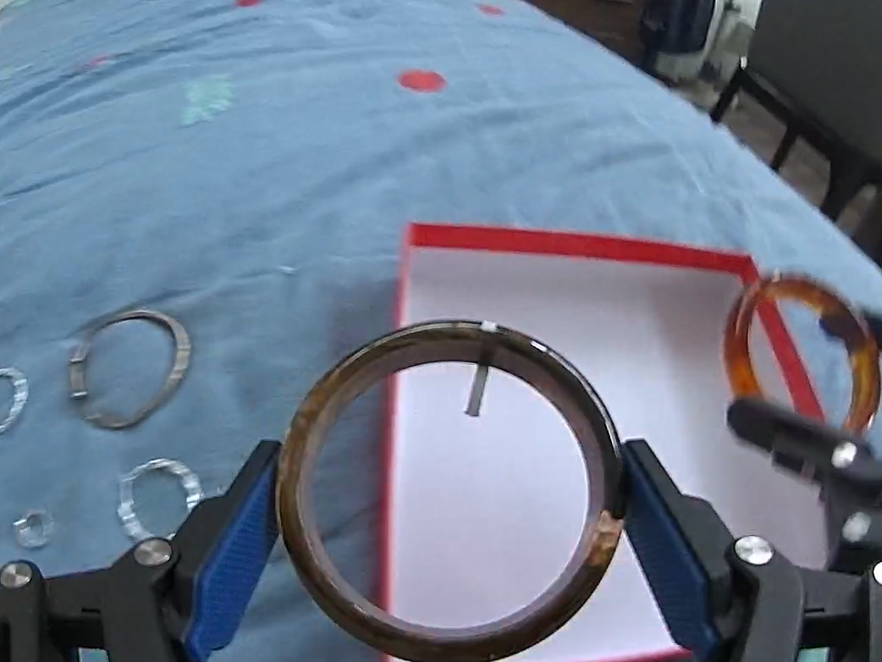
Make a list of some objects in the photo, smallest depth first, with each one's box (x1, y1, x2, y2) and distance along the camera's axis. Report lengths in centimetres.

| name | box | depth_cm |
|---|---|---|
| silver ring | [118, 459, 203, 541] | 19.1 |
| silver bangle | [69, 308, 191, 430] | 21.0 |

